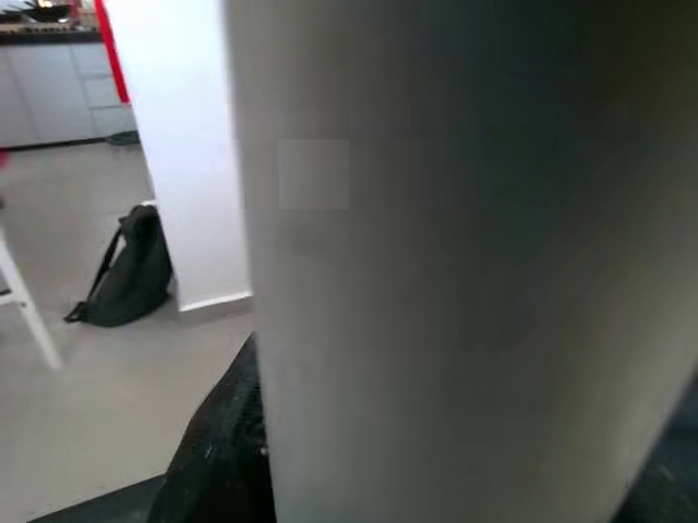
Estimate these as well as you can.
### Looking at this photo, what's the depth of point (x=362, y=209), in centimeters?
4.7 centimeters

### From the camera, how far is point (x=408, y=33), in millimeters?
40 millimeters

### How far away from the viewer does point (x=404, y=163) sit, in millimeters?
44 millimeters

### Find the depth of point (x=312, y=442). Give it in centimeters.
6.3 centimeters

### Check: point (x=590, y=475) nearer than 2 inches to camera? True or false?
false

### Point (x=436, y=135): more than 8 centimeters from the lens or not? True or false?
false

